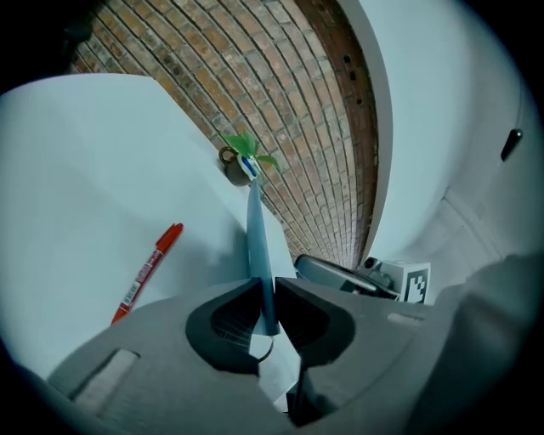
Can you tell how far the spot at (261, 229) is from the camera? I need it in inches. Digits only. 5.4
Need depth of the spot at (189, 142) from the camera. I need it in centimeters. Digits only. 25.1
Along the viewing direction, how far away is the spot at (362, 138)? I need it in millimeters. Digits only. 521
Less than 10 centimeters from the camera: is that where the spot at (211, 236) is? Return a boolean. False
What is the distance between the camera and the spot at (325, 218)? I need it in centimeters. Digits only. 91.7
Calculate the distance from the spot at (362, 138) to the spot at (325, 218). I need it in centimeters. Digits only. 58.3
